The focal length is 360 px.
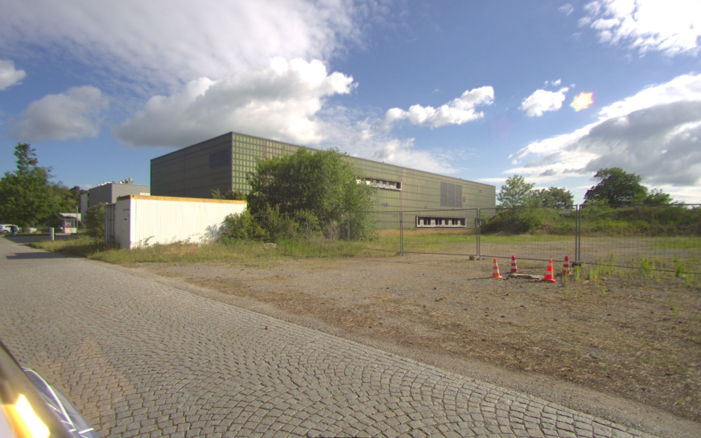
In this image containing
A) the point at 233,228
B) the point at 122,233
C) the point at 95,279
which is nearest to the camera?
the point at 95,279

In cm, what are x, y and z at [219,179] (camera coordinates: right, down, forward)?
(-1302, -385, 3776)

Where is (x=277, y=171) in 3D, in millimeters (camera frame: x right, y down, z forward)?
(-5163, -3487, 27839)

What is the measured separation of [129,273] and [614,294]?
12.3m

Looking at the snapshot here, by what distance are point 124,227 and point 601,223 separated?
5381 centimetres

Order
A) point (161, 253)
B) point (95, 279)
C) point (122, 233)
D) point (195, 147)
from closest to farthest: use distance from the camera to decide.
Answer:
point (95, 279), point (161, 253), point (122, 233), point (195, 147)

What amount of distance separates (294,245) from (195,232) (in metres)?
5.33

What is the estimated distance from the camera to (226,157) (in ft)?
121

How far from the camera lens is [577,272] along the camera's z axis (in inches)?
364

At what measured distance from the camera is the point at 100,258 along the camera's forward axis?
50.5ft

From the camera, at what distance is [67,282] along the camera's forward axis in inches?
362

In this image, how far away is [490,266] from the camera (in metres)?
11.4

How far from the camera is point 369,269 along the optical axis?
448 inches

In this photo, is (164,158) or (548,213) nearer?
(164,158)

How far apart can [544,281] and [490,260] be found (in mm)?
4966

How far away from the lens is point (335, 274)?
1027 cm

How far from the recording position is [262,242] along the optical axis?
64.8 ft

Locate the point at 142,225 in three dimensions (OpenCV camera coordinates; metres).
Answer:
(-9.63, 0.35, 17.31)

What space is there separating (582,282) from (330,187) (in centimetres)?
1658

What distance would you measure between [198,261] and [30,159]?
6371cm

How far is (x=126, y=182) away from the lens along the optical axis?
76.7m

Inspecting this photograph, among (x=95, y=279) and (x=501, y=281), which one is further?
(x=95, y=279)

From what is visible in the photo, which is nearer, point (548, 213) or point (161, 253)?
point (161, 253)
